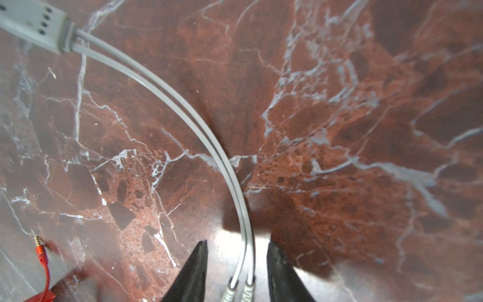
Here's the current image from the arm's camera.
the red plug at (40, 251) distance (gripper tips): 26 cm
